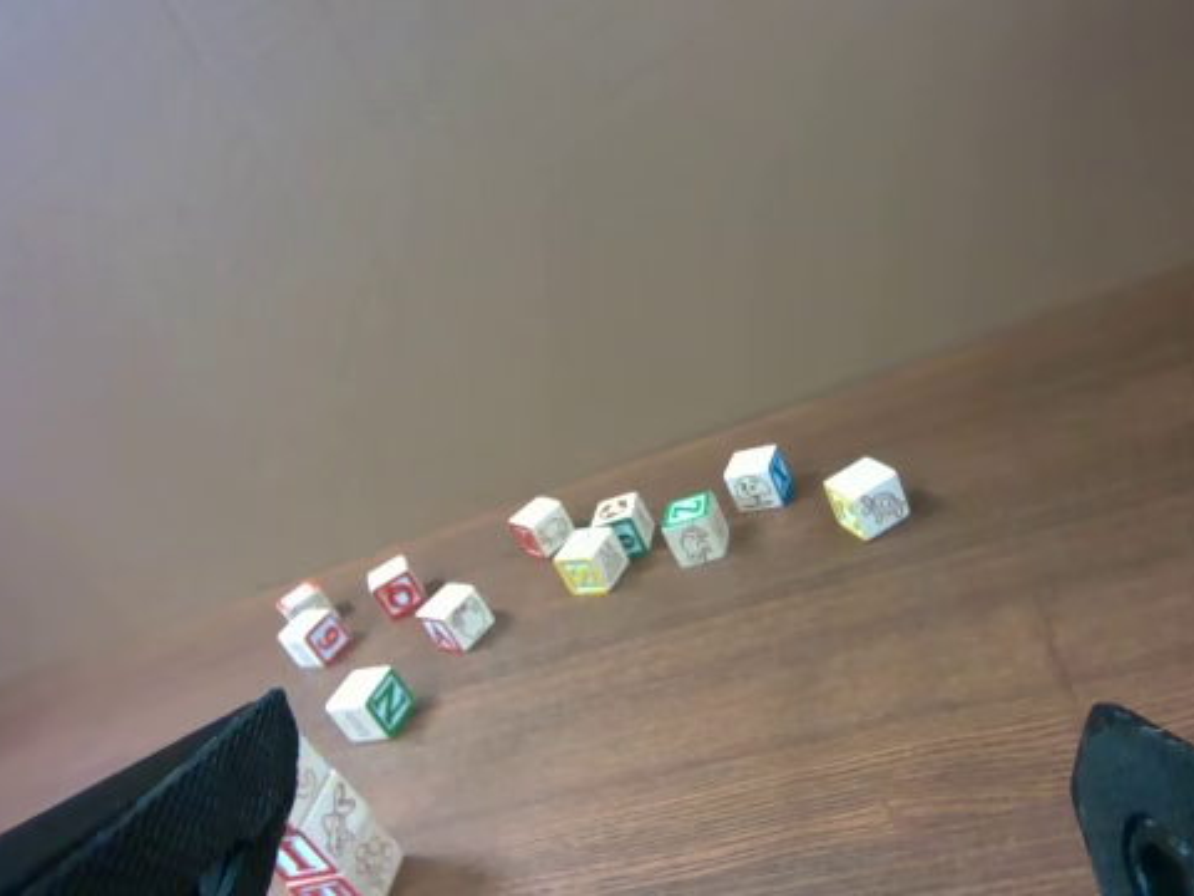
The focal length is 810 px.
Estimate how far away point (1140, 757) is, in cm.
8.2
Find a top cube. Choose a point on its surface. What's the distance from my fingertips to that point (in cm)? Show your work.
Where the fingertips would meet: at (684, 741), depth ≈ 9.5 cm
Top cube: at (757, 474), depth ≈ 49.7 cm
Forward = object depth - fingertip depth = 49.7 - 9.5 = 40.2 cm
Right of the fingertips ≈ 4.4 cm
Down from the fingertips ≈ -1.7 cm
Total distance = √(forward² + right² + down²) = √(40.2² + 4.4² + (-1.7)²) = 40.5 cm
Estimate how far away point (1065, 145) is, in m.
0.536
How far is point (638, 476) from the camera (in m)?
0.626
